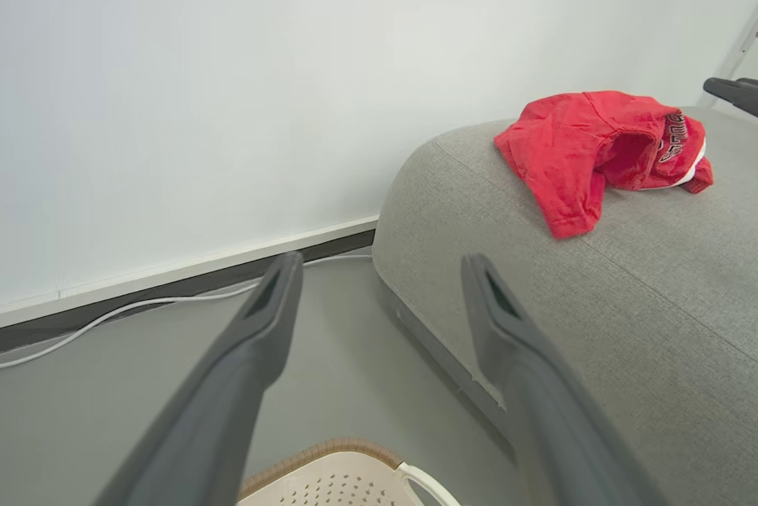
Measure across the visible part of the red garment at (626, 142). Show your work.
Actual size ~ 16.8 cm
Edge pixels: (523, 179), (693, 119)
Size in pixels = sqrt((693 - 523)**2 + (179 - 119)**2) = 180 px
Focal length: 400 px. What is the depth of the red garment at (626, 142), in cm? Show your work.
Distance from the camera = focal length * actual size / size in pixels = 400 * 16.8 / 180 = 37.3 cm
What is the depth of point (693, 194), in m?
0.39
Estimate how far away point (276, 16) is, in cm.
42.6
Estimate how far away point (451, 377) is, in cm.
51.1
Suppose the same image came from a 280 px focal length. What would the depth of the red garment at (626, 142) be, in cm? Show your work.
Distance from the camera = focal length * actual size / size in pixels = 280 * 16.8 / 180 = 26.1 cm
